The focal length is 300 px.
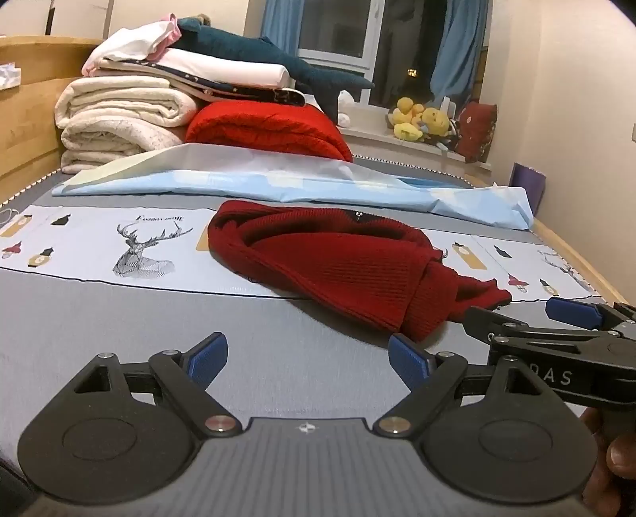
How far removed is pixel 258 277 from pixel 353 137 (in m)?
1.206

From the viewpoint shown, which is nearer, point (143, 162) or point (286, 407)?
point (286, 407)

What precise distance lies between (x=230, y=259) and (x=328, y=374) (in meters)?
0.274

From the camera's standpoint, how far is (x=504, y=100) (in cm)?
127.5

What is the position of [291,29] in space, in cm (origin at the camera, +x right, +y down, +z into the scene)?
(-12.7, -162.1, 156.7)

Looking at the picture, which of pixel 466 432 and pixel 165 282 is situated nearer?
pixel 466 432

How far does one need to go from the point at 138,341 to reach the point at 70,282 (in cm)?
22.3

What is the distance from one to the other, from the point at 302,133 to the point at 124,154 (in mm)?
646

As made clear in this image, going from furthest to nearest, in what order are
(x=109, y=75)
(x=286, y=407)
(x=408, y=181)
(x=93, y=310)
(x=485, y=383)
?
(x=408, y=181)
(x=109, y=75)
(x=93, y=310)
(x=286, y=407)
(x=485, y=383)

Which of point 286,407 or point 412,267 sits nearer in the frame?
point 286,407

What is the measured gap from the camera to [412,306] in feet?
1.346

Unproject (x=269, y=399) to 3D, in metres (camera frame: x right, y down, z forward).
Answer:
(-0.047, 0.156, 0.320)

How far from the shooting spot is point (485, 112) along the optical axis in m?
1.339

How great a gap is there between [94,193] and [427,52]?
8.103ft

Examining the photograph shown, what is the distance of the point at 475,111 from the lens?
4.641ft

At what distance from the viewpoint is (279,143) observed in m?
0.925

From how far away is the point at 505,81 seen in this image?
121.9 cm

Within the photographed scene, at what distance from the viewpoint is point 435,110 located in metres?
1.453

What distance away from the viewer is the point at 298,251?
0.500 meters

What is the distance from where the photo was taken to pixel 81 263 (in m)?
0.462

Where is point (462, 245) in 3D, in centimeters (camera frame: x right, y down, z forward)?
(43.2, -5.6, 76.2)

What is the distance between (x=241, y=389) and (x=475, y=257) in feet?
2.206

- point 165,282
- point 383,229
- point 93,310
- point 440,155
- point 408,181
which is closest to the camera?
point 93,310
